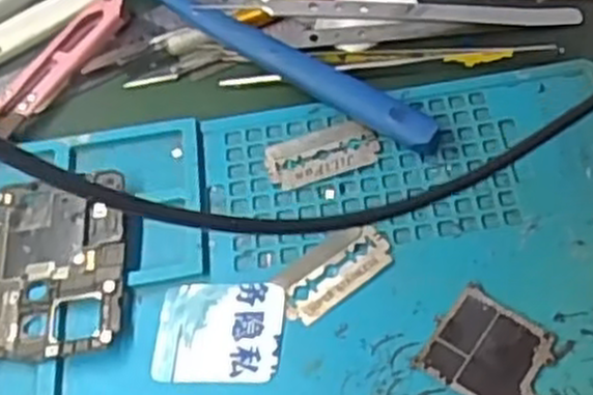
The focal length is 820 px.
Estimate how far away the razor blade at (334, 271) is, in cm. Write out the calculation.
Opposite edges: (286, 312), (387, 237)
Actual size ≈ 4.3 cm
Size in the image = √((387 - 286)² + (312 - 237)²) = 126 px
Distance from the camera = focal length · actual size / size in the image = 820 · 4.3 / 126 = 28.0 cm
